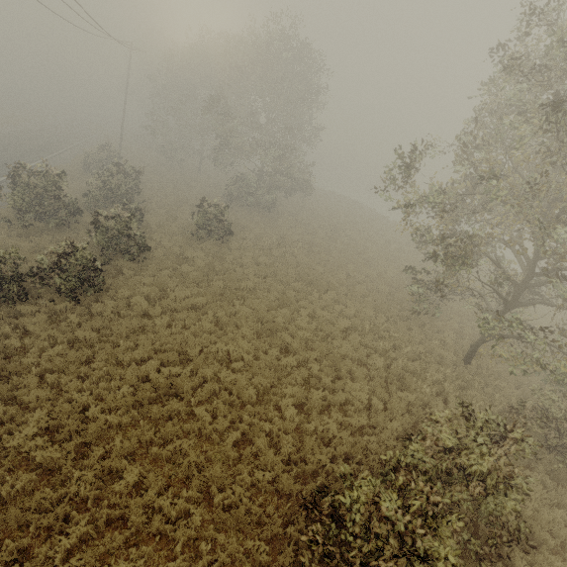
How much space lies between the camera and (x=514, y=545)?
24.3 feet

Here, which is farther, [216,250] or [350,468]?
[216,250]

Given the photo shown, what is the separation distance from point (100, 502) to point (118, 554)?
1.11 metres

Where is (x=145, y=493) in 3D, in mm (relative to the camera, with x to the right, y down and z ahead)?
(-3003, 4596, 6881)

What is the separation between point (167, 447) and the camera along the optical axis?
25.3 ft

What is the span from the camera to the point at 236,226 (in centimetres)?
2473

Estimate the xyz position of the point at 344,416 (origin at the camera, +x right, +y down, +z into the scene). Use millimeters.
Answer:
(2057, 4421, 10452)

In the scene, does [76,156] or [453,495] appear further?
[76,156]

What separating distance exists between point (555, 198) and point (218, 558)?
14.6m

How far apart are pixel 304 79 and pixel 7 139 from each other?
32.7 m

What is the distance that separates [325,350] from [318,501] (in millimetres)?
5634

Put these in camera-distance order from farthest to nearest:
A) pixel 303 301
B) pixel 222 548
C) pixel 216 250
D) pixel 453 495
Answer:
pixel 216 250 > pixel 303 301 > pixel 453 495 > pixel 222 548

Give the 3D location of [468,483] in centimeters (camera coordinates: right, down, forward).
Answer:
(417, 450, 700)

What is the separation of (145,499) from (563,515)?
1091 centimetres

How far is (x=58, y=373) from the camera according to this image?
9656 millimetres

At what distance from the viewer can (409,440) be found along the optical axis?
7.96m

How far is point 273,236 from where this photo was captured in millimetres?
23650

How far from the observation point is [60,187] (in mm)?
16523

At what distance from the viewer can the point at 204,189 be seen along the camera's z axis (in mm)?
34073

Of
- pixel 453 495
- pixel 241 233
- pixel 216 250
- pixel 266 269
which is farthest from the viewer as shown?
pixel 241 233

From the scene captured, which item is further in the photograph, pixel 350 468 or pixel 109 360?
pixel 109 360

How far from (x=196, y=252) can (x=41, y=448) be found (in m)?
12.2
